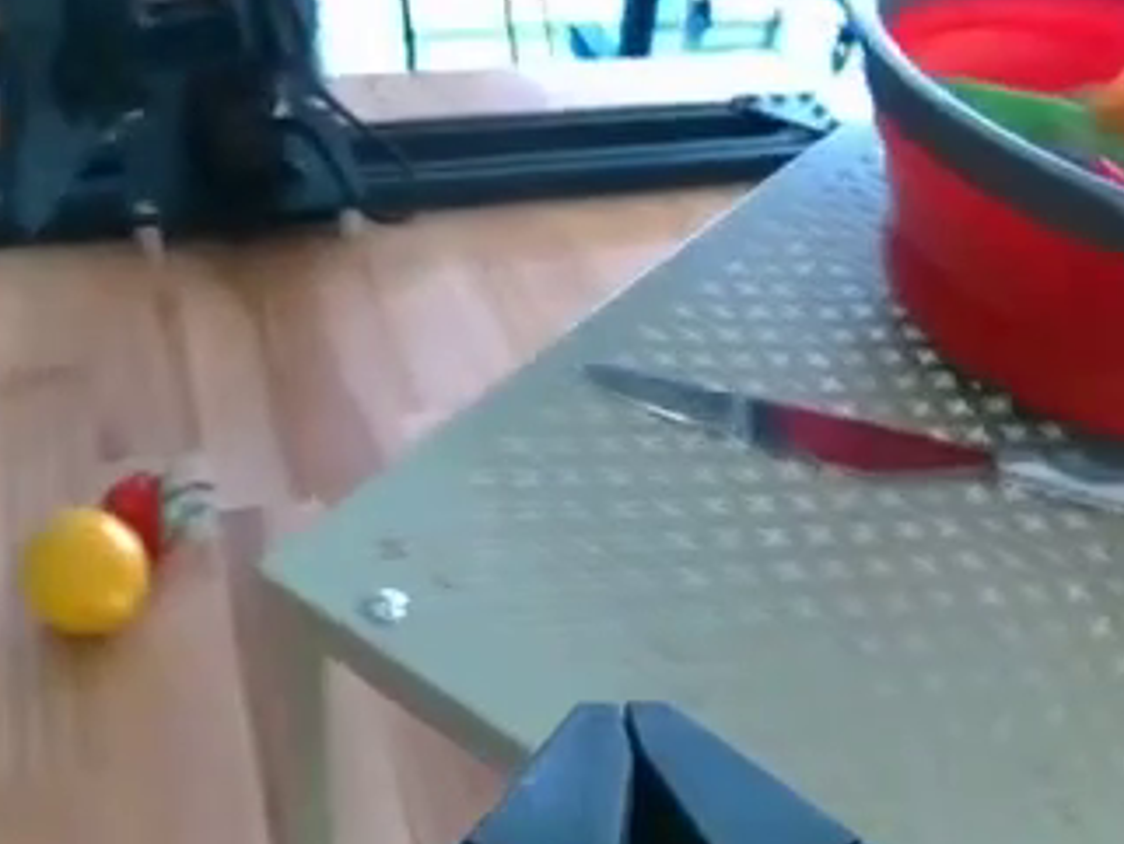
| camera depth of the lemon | 15.7 in |
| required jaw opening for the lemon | 1.8 in |
